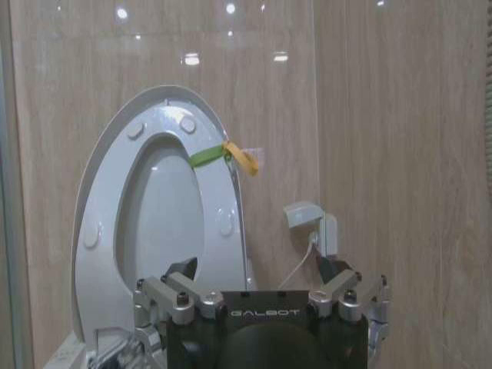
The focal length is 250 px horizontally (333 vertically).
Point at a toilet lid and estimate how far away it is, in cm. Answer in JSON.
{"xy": [151, 213], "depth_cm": 62.3}
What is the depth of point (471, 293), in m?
0.34
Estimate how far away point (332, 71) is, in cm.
77.1
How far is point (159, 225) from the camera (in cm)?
62.1
